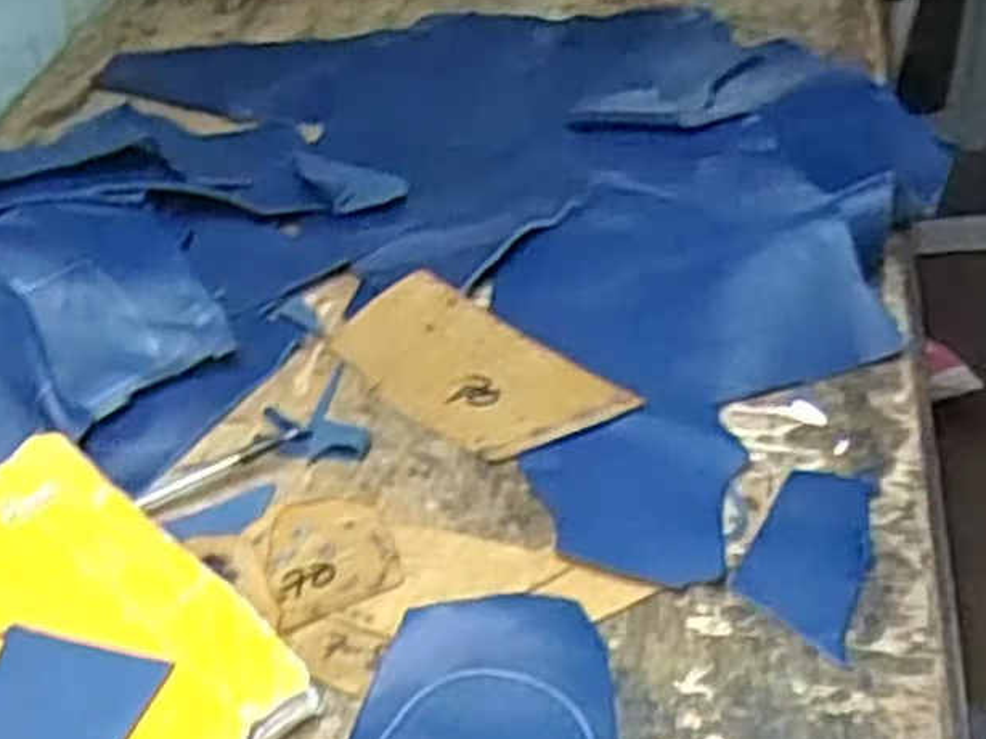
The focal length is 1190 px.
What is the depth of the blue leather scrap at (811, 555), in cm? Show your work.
Edges: (863, 477), (815, 647)
Actual span ~ 7.3 cm
Span in pixels = sqrt((863 - 815)**2 + (647 - 477)**2) = 177 px
Distance = focal length * actual span / span in pixels = 1190 * 7.3 / 177 = 49.1 cm
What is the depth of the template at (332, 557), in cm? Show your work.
Edges: (263, 566), (400, 566)
Actual span ~ 6.0 cm
Span in pixels = 400 - 263 = 137 px
Distance = focal length * actual span / span in pixels = 1190 * 6.0 / 137 = 52.1 cm
